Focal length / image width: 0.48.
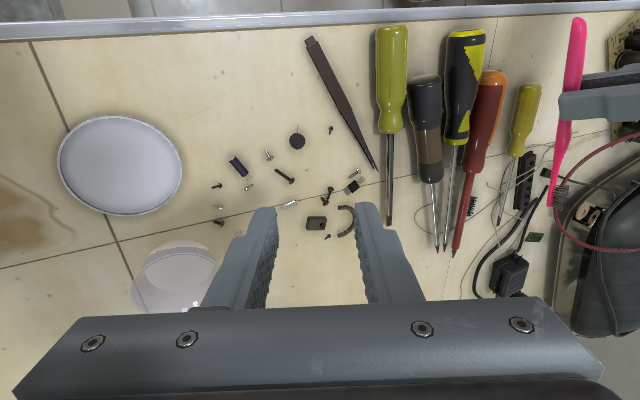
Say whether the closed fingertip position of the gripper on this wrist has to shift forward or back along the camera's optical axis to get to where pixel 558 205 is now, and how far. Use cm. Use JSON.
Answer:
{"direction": "forward", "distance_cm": 15.2}

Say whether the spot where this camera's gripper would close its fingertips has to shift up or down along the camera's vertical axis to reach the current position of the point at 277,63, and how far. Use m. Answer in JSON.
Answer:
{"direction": "up", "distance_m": 0.126}

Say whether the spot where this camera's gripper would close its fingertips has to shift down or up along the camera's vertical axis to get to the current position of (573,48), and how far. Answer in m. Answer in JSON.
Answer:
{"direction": "up", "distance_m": 0.116}

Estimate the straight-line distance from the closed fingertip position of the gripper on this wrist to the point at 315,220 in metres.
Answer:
0.182

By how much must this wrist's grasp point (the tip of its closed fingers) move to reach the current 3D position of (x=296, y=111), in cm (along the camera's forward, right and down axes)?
(12.8, -2.0, -9.3)

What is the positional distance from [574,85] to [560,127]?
0.039 metres

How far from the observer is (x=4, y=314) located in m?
0.273

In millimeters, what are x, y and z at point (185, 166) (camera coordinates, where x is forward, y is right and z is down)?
(276, -117, -29)

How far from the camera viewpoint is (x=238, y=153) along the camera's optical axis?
0.288 meters

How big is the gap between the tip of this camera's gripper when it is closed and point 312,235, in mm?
201

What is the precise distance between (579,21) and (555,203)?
0.174 m

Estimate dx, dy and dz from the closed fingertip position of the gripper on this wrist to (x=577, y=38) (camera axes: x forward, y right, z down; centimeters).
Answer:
(5.2, 17.7, -12.1)

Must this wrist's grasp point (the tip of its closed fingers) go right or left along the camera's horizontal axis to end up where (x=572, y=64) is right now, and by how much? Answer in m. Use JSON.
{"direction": "right", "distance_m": 0.182}

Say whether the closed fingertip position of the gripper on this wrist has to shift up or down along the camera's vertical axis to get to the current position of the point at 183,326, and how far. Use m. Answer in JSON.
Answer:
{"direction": "down", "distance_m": 0.018}

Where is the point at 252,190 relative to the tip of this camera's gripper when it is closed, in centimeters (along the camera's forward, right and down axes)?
(14.6, -6.4, -2.0)

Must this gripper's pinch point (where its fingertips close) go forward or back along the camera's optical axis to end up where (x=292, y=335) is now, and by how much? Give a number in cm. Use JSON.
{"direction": "back", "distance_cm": 9.6}

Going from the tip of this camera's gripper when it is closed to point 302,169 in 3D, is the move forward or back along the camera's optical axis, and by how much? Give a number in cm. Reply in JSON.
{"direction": "forward", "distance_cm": 15.7}

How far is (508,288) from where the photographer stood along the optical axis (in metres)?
0.521

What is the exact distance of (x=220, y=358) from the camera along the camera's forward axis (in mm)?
64
